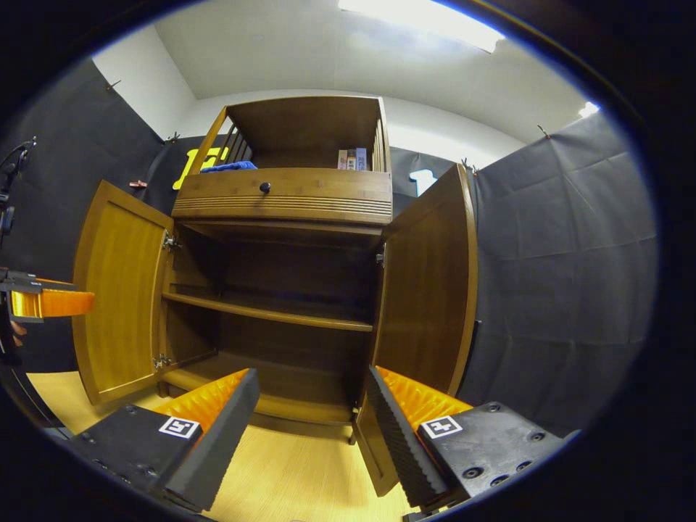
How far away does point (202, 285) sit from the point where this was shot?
Point (202, 285) has a depth from the camera of 66.7 centimetres.

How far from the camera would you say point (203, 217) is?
The distance from the camera to point (203, 217) comes out to 49.3 centimetres.

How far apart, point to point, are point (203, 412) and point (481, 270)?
Between point (203, 412) and point (481, 270), the distance is 124.7 centimetres.

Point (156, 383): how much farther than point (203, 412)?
The extra depth of point (156, 383) over point (203, 412) is 33.7 centimetres.

